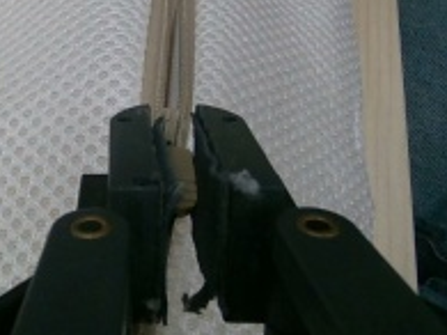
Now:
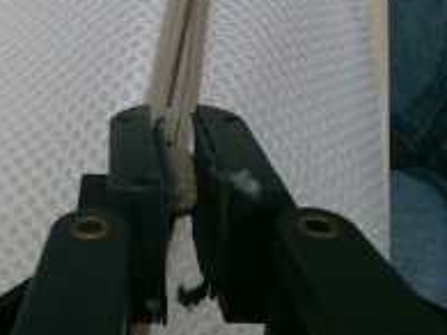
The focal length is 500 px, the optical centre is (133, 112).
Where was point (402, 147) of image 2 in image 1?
[430, 255]
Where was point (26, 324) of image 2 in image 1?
on the gripper
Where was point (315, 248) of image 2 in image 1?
on the gripper
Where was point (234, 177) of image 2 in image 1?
on the gripper
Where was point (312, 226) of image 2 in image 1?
on the gripper
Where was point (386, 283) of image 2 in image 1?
on the gripper
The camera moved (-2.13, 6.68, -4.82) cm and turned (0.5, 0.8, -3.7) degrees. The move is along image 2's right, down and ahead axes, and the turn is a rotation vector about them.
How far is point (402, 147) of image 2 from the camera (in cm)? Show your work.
Same point in image 1: (430, 255)
Lens distortion: small
Without the rotation = (430, 255) rotated by (-0.5, -0.8, 3.7) degrees = (412, 277)
Shift in y = 277 - 147 = 130 px
Pixels from centre = 277 - 112 = 165 px
Depth = (focal length * move down - pixels from centre * move ahead) / shift = (500 * 6.68 - 165 * (-4.82)) / 130 = (3340 - (-795.3)) / 130 = 4135.3 / 130 = 31.8 cm
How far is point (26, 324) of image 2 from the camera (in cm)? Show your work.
Same point in image 1: it moves with the camera, so can't triangulate
Depth: about 5.5 cm
